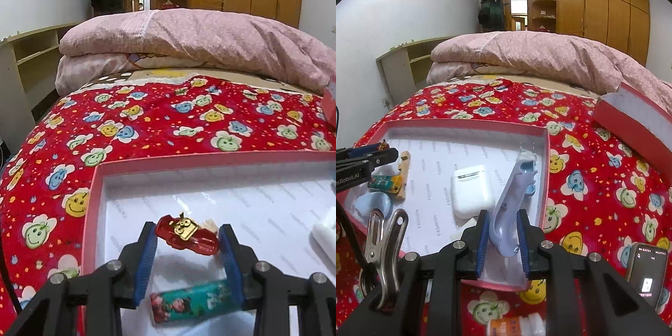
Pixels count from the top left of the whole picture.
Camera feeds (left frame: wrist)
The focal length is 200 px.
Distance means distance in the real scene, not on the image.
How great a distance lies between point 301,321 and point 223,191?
0.132 m

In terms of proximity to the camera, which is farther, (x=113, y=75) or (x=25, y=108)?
(x=25, y=108)

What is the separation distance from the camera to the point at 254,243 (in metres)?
0.139

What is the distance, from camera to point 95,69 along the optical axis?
539 mm

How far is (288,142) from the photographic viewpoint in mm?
237

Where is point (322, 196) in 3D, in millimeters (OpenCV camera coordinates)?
(166, 29, 163)

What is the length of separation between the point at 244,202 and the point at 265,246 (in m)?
0.044

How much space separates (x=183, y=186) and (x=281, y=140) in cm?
17.2

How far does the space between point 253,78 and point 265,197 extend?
49.3cm

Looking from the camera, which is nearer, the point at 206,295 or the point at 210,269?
the point at 206,295

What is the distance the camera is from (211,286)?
0.349 feet

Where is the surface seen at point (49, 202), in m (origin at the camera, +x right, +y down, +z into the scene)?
(-0.122, 0.033, 0.171)

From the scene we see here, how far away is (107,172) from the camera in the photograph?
0.520 ft

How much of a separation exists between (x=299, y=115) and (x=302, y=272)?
31.4cm

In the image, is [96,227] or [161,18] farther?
[161,18]

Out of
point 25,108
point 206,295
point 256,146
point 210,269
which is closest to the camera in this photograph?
point 206,295

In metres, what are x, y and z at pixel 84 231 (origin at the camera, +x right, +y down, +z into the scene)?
(-0.056, 0.041, 0.116)

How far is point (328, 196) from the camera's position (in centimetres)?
16.2

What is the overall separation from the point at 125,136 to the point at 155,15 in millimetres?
586

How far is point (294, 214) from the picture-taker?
153 millimetres

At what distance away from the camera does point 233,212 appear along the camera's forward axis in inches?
6.23

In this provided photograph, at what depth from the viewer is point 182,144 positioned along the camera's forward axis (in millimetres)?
231

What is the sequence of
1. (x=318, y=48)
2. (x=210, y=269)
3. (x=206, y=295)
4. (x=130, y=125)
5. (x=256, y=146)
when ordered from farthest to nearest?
1. (x=318, y=48)
2. (x=130, y=125)
3. (x=256, y=146)
4. (x=210, y=269)
5. (x=206, y=295)
